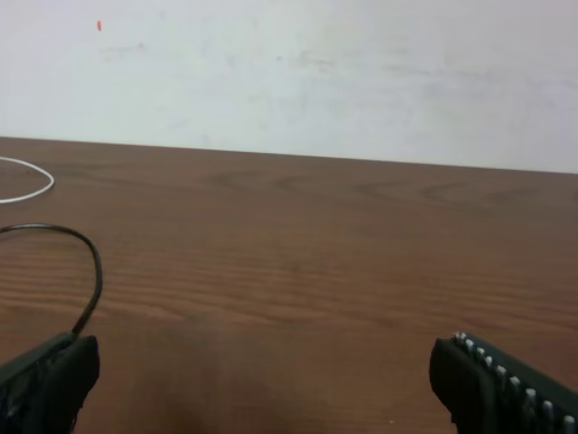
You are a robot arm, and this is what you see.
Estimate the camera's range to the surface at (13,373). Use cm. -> 7.0 cm
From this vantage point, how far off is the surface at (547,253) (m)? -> 0.456 m
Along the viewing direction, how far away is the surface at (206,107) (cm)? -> 57.3 cm
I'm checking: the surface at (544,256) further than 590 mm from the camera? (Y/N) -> N
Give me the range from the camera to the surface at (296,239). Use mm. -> 425 mm
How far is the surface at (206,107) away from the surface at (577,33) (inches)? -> 20.9 in
